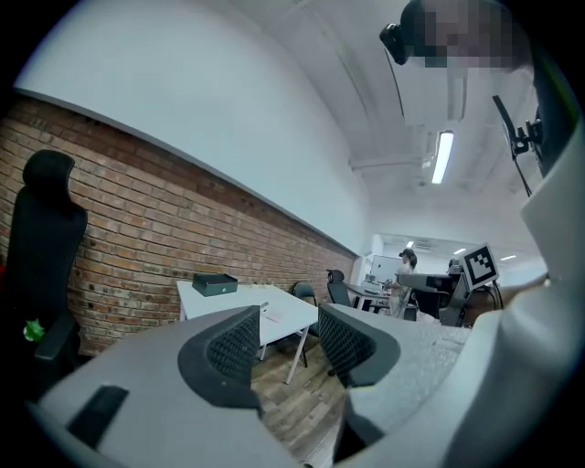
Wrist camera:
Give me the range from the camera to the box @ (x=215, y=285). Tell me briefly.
Close to 0.70m.
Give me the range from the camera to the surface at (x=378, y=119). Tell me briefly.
Close to 1.49m.
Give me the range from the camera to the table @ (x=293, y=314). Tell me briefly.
Close to 0.76m.
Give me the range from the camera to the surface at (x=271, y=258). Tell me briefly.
Close to 1.28m.
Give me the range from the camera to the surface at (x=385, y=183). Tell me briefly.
Close to 2.81m.
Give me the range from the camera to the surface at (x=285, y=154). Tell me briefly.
Close to 1.07m.
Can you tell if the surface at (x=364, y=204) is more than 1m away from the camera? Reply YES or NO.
YES
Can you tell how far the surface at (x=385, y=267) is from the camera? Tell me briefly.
4.00m, roughly.
